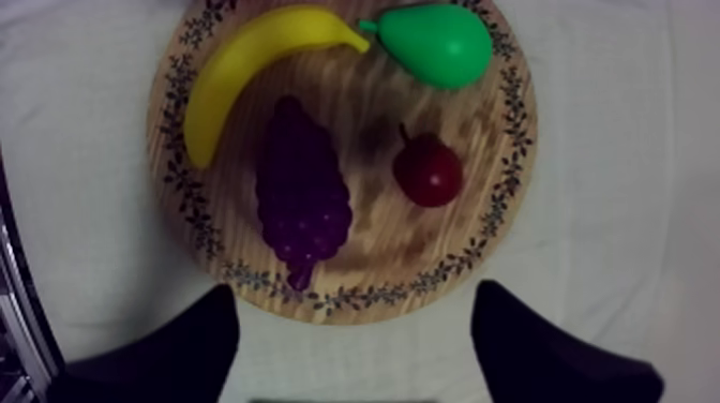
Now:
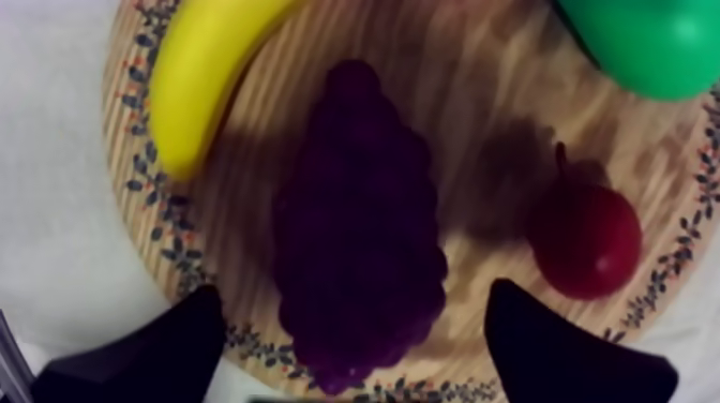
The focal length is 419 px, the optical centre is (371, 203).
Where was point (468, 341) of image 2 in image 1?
[378, 255]
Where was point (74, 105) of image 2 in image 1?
[121, 137]
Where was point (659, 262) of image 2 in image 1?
[494, 188]
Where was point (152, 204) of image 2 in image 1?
[180, 189]
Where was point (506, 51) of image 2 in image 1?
[365, 81]
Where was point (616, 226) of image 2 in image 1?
[436, 156]
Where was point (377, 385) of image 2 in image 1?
[326, 294]
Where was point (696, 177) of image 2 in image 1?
[506, 131]
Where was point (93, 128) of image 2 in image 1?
[135, 150]
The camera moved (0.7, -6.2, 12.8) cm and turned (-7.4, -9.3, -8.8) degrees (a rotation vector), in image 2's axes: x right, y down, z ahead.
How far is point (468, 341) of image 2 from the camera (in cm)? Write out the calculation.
Same point in image 1: (378, 255)
Lens distortion: too large to triangulate
Depth by eye ≈ 17.9 cm
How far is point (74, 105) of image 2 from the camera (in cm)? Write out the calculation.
Same point in image 1: (121, 137)
Lens distortion: too large to triangulate
Depth by eye ≈ 14.8 cm
